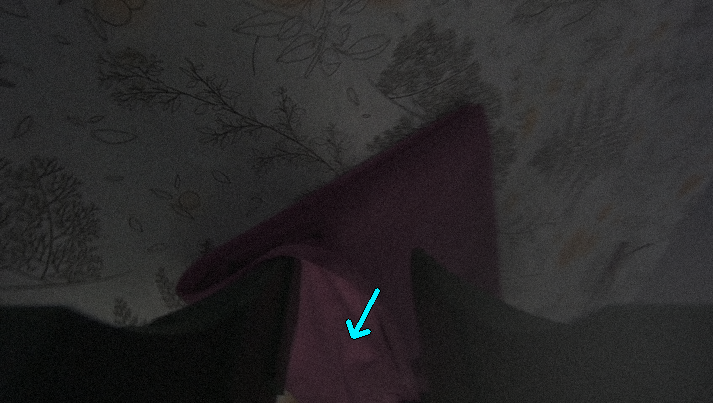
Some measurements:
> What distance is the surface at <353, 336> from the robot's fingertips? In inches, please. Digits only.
3.0
